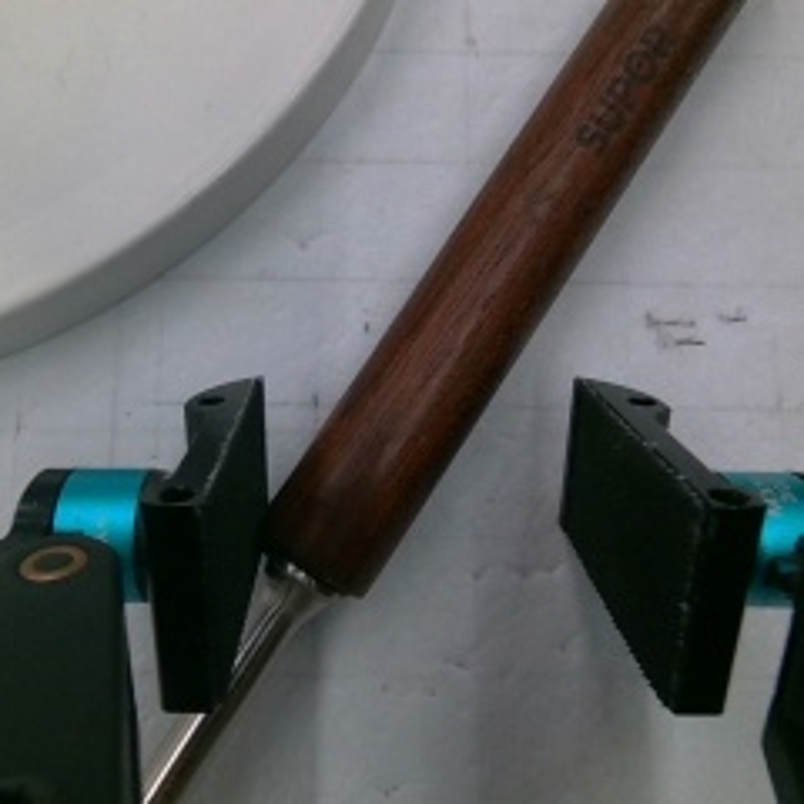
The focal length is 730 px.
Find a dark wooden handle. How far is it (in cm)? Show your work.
Pixel: (494, 283)
Endpoints: (450, 241), (548, 305)
Size in pixels = sqrt((548 - 450)^2 + (305 - 241)^2) = 117 px
True size ≈ 1.6 cm
Depth = focal length * true size / size in pixels = 730 * 1.6 / 117 = 10.0 cm
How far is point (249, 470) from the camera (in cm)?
8.2
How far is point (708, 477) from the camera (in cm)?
7.0
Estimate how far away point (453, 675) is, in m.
0.106
